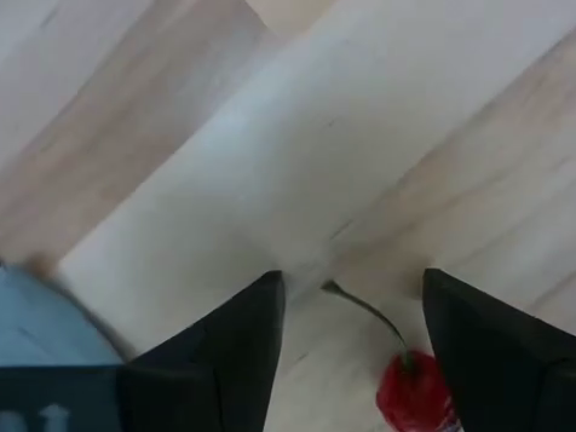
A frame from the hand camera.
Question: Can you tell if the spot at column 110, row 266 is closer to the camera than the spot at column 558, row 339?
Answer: No

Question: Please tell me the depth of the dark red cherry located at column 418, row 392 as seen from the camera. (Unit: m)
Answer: 0.104m

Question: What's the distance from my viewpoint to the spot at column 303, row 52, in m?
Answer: 0.094m

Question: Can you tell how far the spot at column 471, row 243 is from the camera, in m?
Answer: 0.102m

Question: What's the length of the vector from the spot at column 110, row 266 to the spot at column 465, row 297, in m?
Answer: 0.090m

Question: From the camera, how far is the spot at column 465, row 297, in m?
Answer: 0.083m

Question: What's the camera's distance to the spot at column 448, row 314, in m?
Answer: 0.086m

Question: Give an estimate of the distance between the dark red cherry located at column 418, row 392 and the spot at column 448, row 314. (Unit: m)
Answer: 0.032m

